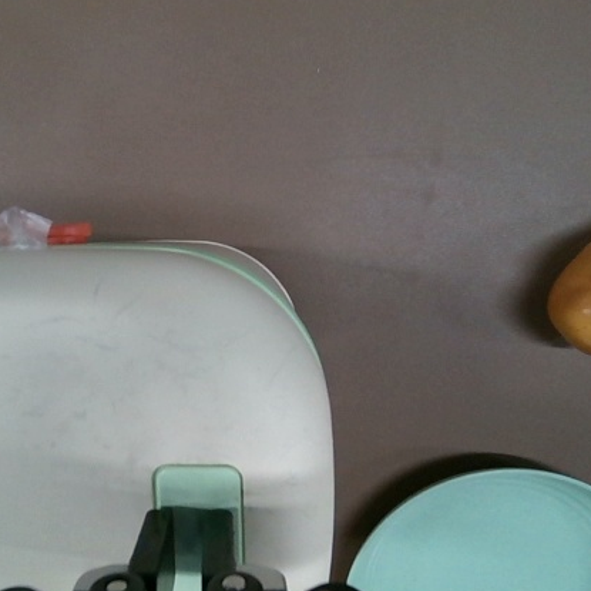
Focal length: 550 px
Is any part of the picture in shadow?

Yes, there are shadows.

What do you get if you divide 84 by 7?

84 divided by 7 is 12.

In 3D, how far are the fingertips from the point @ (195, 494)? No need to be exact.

10 mm in a straight line.

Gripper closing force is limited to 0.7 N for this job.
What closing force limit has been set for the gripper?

0.7 N

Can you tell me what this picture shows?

A robot gripper is over a pale container with a green latch-like tab, with a round teal item, a yellowish-brown rounded object and a small red item partly in view on a grey-brown surface.

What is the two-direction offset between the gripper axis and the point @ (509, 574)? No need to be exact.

Needs 189 mm to the right and 124 mm down to point at the point @ (509, 574).

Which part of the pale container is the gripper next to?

The green tab.

